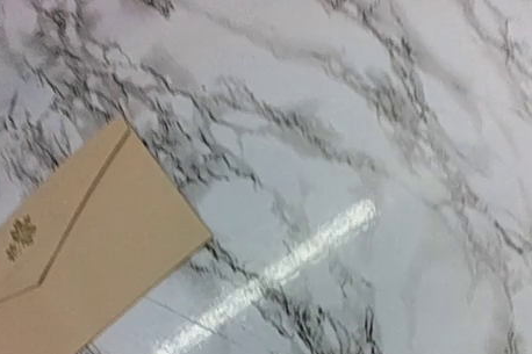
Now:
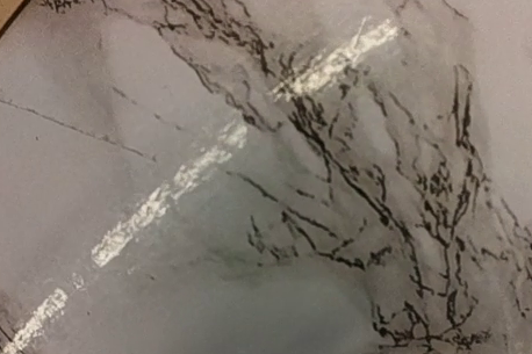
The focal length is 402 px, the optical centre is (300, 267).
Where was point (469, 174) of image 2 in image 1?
[373, 353]
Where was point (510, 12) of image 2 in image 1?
[393, 278]
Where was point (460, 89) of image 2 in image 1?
[368, 317]
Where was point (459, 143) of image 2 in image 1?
[368, 340]
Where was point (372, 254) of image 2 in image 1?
out of view
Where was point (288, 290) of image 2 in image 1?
out of view
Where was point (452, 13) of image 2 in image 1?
[365, 284]
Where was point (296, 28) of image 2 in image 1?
[300, 295]
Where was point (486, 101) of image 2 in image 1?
[380, 321]
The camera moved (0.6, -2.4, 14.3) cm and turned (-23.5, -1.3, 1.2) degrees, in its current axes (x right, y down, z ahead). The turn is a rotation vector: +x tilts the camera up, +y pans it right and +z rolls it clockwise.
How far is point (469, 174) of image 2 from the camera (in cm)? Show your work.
In image 1: (373, 353)
Lens distortion: too large to triangulate
Estimated depth ≈ 9.7 cm
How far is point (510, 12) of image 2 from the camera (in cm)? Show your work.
In image 1: (393, 278)
Lens distortion: too large to triangulate
Estimated depth ≈ 8.2 cm
